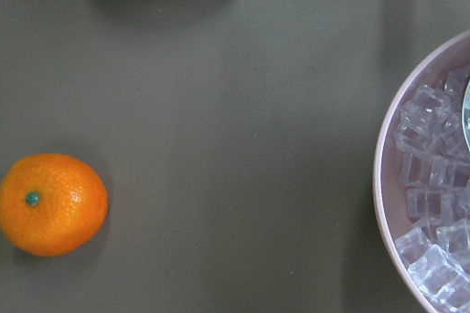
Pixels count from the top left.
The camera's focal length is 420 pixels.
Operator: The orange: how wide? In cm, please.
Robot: 7.2 cm.
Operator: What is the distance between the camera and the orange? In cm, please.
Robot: 28.1 cm.
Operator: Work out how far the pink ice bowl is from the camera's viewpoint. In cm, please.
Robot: 28.3 cm.
